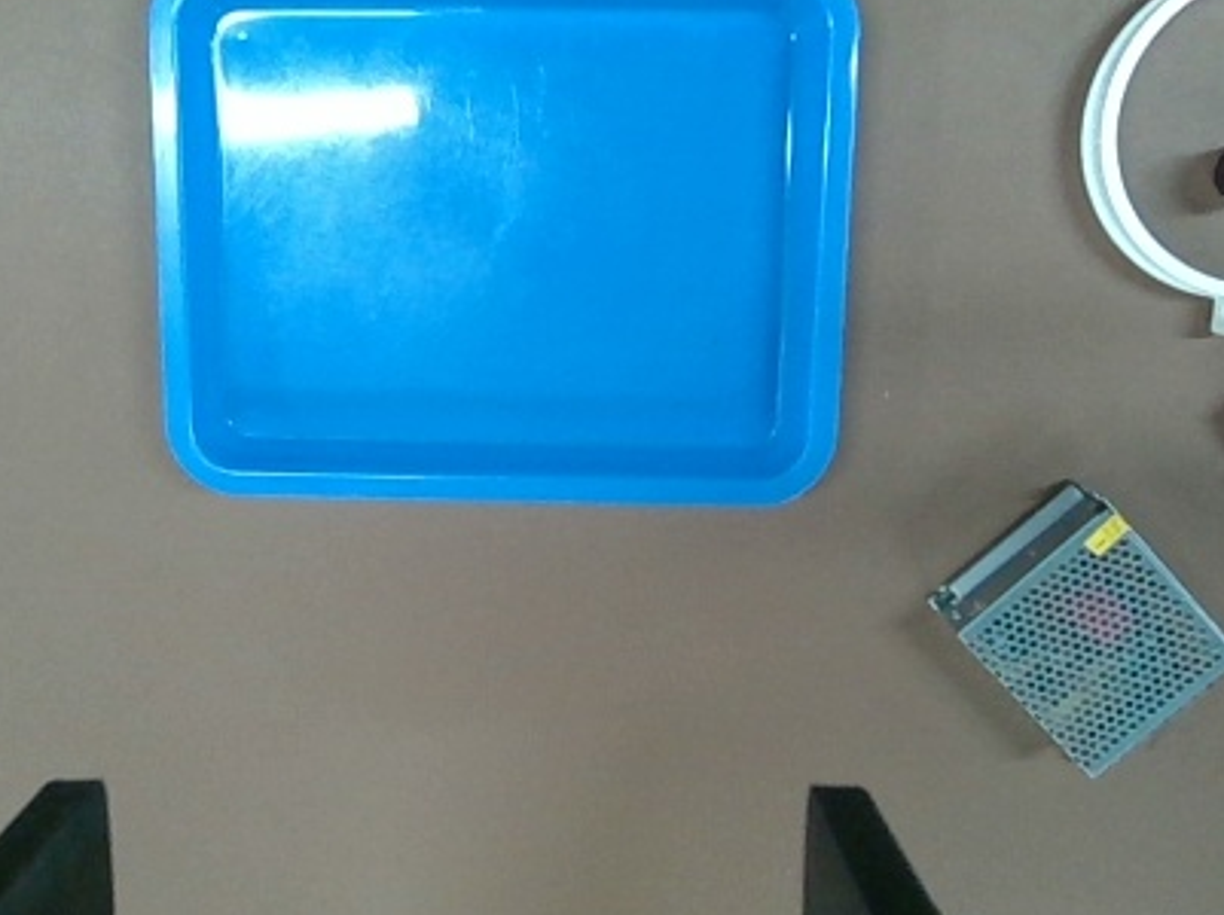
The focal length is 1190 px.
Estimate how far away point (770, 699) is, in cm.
64.2
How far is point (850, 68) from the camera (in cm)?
55.7
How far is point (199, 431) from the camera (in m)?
0.597
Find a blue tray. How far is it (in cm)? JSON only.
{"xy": [505, 205], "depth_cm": 59.6}
